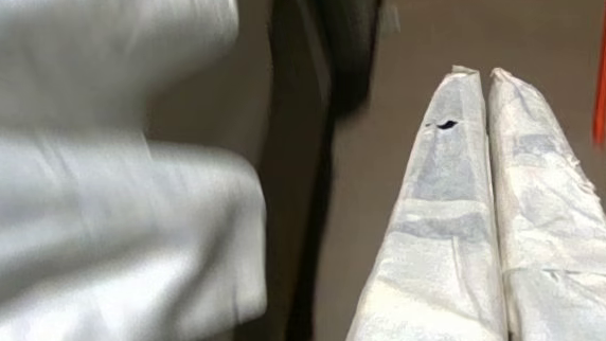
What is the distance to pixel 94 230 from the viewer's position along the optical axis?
8.09 inches

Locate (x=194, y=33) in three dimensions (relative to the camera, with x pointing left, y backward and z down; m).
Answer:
(0.037, -0.245, -0.048)

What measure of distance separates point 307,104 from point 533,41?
36.0 centimetres

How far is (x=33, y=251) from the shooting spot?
0.198 meters

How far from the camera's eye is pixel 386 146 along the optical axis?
2.594ft

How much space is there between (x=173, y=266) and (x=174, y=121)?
0.100 m

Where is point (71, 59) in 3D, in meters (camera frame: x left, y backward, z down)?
(0.066, -0.213, -0.033)

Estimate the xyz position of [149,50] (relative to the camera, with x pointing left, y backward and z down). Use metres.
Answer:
(0.049, -0.236, -0.040)

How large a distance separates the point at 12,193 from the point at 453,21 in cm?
71.9

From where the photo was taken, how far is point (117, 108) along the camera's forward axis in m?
0.245

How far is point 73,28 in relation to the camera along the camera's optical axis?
20.8 centimetres

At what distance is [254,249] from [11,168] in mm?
88

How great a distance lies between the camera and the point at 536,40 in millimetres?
806

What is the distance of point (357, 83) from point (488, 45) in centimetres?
16.9

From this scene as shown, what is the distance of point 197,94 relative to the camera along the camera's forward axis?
0.334 metres

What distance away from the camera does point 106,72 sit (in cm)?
22.8

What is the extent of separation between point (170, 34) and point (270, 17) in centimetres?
23.6

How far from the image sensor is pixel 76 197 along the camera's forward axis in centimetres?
20.0
